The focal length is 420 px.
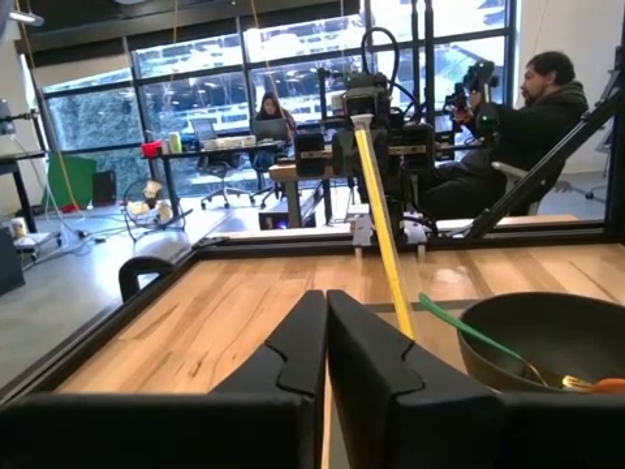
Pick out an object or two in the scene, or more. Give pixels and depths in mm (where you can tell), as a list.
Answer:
- table (468, 270): 662 mm
- stick (383, 235)

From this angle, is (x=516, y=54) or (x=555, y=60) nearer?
(x=555, y=60)

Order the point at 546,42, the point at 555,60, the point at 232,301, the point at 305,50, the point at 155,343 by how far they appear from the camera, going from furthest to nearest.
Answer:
1. the point at 305,50
2. the point at 546,42
3. the point at 555,60
4. the point at 232,301
5. the point at 155,343

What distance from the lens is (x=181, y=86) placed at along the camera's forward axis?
15.507ft

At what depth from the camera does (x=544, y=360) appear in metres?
0.38

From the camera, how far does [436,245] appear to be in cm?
75.3

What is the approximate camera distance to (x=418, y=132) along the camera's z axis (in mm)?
561

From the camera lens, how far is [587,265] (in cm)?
63.7

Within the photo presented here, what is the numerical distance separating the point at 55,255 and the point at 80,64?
227.7 cm

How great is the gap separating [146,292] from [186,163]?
14.631 ft

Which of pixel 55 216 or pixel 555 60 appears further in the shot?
pixel 55 216

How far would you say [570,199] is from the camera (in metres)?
3.55

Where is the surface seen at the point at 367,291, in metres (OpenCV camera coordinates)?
(0.079, 0.083, 0.621)

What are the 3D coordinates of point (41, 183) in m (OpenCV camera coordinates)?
(-3.034, -0.576, 4.510)

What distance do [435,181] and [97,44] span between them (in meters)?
4.32

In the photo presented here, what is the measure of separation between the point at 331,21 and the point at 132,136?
260.5 centimetres

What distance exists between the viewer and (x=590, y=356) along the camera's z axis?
36.9 centimetres

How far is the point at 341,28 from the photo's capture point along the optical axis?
451.5 cm
